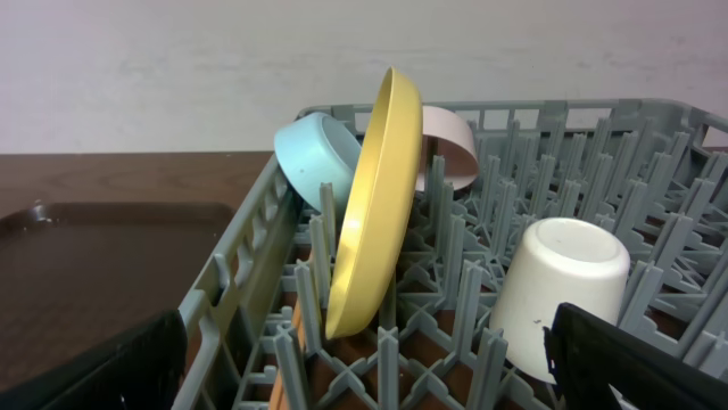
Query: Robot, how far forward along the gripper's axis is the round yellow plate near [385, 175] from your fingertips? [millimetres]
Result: 93 millimetres.
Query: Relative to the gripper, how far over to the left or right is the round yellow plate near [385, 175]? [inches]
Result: Right: 0.4 inches.
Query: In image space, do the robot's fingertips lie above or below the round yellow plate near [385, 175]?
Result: Below.
